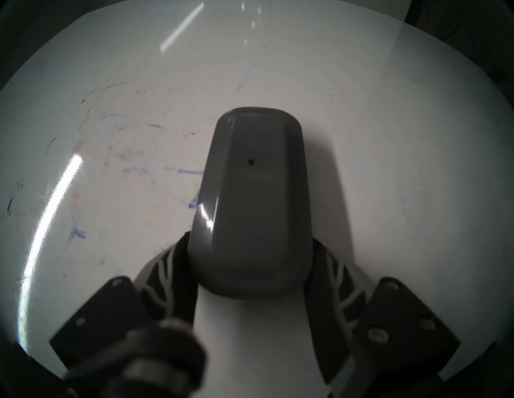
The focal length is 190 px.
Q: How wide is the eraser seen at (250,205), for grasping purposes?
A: Roughly 60 mm
